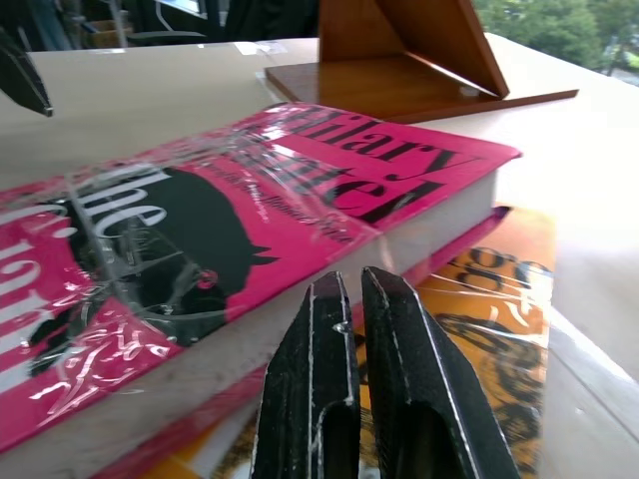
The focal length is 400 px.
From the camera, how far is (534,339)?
0.409 ft

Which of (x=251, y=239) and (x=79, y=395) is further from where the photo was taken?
(x=251, y=239)

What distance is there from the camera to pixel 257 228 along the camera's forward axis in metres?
0.128

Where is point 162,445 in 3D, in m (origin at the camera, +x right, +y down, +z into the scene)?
(-0.037, 0.050, 0.094)

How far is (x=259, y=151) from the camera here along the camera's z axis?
0.564 ft

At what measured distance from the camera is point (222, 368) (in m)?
0.098

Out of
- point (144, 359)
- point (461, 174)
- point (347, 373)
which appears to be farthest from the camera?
point (461, 174)

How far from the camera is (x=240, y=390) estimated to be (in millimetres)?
103

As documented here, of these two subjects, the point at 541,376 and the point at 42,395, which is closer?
the point at 42,395

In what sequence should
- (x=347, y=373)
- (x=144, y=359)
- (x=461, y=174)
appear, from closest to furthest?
(x=347, y=373) → (x=144, y=359) → (x=461, y=174)

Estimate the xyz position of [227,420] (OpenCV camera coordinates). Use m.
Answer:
(-0.023, 0.046, 0.100)

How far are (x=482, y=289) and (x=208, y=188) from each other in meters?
0.110

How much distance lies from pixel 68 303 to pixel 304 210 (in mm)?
75

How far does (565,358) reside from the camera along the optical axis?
4.86 inches

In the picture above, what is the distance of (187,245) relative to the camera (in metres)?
0.123

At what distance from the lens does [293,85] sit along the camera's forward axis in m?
0.335

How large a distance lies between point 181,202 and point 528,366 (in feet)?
0.424

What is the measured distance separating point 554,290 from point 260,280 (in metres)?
0.112

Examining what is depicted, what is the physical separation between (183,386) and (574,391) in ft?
0.363

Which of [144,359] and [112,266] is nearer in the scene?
[144,359]

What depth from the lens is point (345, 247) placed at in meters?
0.112

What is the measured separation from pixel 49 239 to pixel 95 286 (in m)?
0.028

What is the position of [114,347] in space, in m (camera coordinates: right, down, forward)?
(-0.047, 0.025, 0.091)
